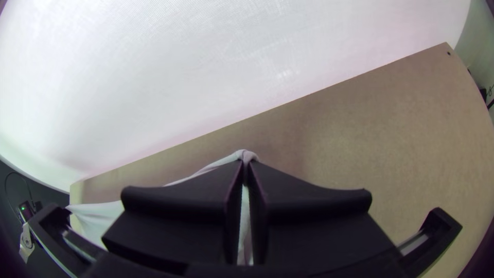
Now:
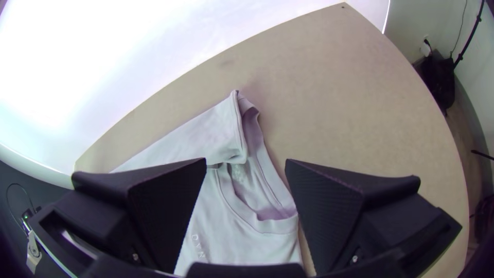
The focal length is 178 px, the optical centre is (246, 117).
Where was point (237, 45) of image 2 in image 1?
[281, 109]
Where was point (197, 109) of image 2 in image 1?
hidden
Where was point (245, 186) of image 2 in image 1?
out of view
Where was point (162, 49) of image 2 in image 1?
[132, 102]
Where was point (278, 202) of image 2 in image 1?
out of view
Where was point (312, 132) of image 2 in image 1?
out of view
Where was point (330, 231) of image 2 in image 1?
on the gripper
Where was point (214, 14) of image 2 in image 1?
[233, 35]
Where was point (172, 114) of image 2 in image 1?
hidden
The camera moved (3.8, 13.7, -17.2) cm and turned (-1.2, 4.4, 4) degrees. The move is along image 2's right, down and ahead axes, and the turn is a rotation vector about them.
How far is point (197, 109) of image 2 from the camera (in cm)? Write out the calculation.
Match in image 1: hidden, so can't triangulate
Depth by eye ≈ 32.2 cm
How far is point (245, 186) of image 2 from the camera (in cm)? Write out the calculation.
Match in image 1: out of view, so can't triangulate
Depth by eye ≈ 23.4 cm
